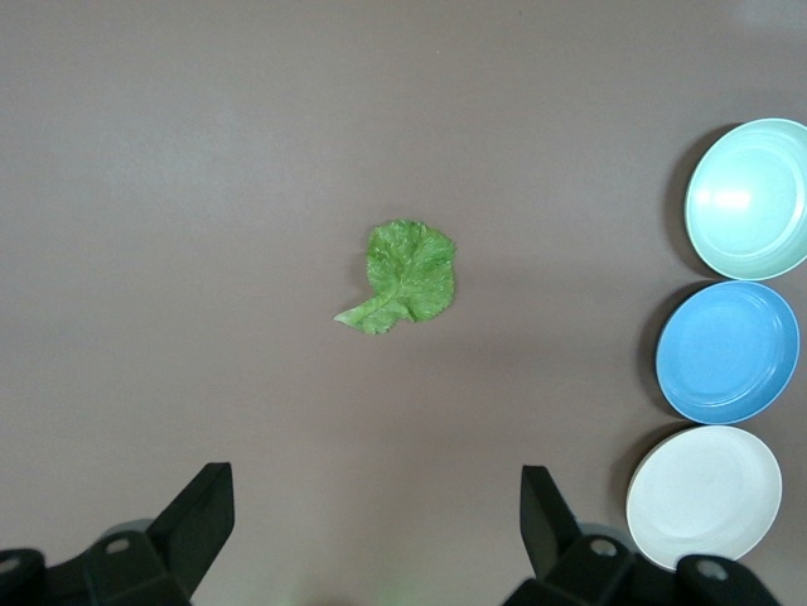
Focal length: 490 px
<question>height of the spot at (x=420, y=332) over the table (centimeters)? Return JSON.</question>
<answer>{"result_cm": 0.0}</answer>
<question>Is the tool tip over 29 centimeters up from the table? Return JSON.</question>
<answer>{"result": true}</answer>
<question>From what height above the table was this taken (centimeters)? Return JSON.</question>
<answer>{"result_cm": 61.4}</answer>
